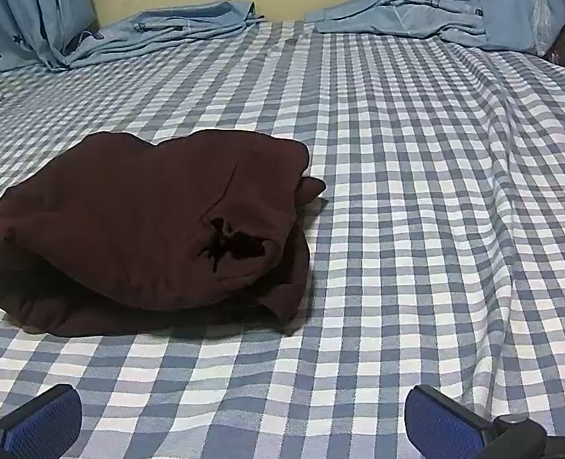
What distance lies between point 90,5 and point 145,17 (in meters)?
0.175

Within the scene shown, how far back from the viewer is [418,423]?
0.121m

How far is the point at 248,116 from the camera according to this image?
29.65 inches

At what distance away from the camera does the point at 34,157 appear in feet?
2.455

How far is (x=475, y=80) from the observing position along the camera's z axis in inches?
31.92

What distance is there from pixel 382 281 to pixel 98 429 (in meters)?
0.263

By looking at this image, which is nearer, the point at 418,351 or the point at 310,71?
the point at 418,351

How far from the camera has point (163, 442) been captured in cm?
31.2

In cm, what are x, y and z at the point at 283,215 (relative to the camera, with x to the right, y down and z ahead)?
(0.1, -1.1, 39.6)

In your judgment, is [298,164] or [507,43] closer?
[298,164]

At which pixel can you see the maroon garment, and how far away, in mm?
(147, 233), 408 mm

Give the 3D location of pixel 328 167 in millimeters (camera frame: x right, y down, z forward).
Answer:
(55, -74, 596)

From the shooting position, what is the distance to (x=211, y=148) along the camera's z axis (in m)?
0.533

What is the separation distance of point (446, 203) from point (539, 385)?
9.81 inches

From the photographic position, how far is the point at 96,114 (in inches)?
34.27

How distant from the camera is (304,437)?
1.010 ft

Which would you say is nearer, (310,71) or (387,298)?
(387,298)

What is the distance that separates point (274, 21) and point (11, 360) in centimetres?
120.1
